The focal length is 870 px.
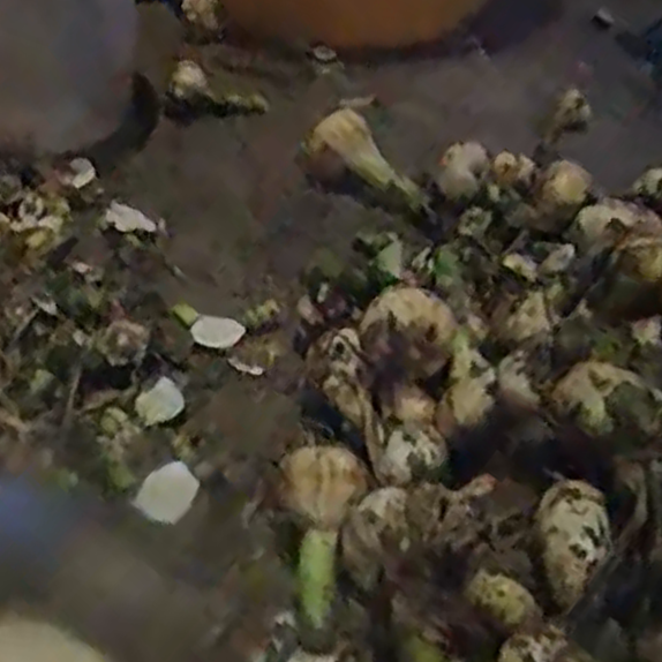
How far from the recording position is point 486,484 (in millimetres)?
499

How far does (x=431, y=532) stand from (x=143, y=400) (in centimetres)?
23.2

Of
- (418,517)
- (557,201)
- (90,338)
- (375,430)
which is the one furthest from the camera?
(557,201)

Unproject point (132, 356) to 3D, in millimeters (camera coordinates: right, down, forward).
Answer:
(-146, 19, 634)

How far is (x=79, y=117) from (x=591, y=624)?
2.124 feet

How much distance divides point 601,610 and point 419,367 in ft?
0.734

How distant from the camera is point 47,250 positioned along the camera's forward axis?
0.710 metres

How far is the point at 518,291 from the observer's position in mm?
681

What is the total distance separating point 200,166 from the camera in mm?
895

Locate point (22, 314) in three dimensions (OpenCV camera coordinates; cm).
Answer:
(-22.7, -1.2, 62.8)

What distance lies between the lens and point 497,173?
828 millimetres

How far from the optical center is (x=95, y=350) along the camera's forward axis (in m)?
0.633

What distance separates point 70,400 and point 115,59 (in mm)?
395

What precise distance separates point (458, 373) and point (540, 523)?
17.4 centimetres

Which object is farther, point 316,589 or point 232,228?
point 232,228

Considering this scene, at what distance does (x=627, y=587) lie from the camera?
0.390 meters

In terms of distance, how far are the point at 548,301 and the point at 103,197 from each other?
1.364 ft

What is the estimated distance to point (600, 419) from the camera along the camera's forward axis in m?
0.465

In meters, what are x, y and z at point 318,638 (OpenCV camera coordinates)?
(-0.008, 0.172, 0.505)

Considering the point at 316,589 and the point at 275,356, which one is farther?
the point at 275,356

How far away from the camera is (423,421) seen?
0.586m

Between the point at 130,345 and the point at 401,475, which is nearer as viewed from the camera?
the point at 401,475

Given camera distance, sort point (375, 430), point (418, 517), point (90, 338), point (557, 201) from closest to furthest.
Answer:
1. point (418, 517)
2. point (375, 430)
3. point (90, 338)
4. point (557, 201)
